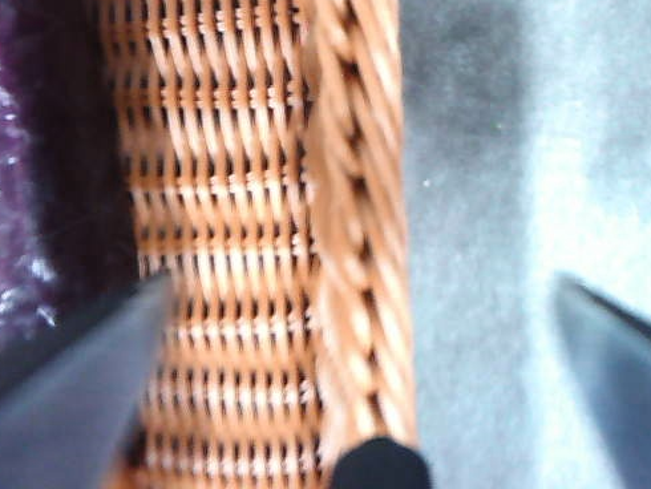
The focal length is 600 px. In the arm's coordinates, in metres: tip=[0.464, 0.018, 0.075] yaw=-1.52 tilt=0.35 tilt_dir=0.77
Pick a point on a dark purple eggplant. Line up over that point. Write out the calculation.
Dark purple eggplant: at (27, 133)
Spot straight below the gripper: (378, 312)
Offset right in the image ≈ -0.082 m
Offset up in the image ≈ 0.035 m
Image right, in the arm's axes = (cos(yaw), sin(yaw)) = (cos(-1.52), sin(-1.52)) = (0.051, -0.999)
Image up, in the arm's axes = (-sin(yaw), cos(yaw)) = (0.999, 0.051)
Move = offset right * image right + offset up * image up = -0.082 * (0.051, -0.999) + 0.035 * (0.999, 0.051) = (0.031, 0.084) m
New position = tip + move = (0.464, 0.018) + (0.031, 0.084) = (0.495, 0.102) m
Distance to move = sqrt(0.031^2 + 0.084^2) = 0.090 m
Already lined up (within 0.02 m)? 0.090 >= 0.02, so no
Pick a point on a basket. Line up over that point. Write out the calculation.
Basket: at (243, 4)
Spot straight below the gripper: (378, 312)
Offset right in the image ≈ -0.044 m
Offset up in the image ≈ 0.068 m
Image right, in the arm's axes = (cos(yaw), sin(yaw)) = (cos(-1.52), sin(-1.52)) = (0.051, -0.999)
Image up, in the arm's axes = (-sin(yaw), cos(yaw)) = (0.999, 0.051)
Move = offset right * image right + offset up * image up = -0.044 * (0.051, -0.999) + 0.068 * (0.999, 0.051) = (0.066, 0.047) m
New position = tip + move = (0.464, 0.018) + (0.066, 0.047) = (0.530, 0.065) m
Distance to move = sqrt(0.066^2 + 0.047^2) = 0.081 m
Already lined up (within 0.02 m)? 0.081 >= 0.02, so no
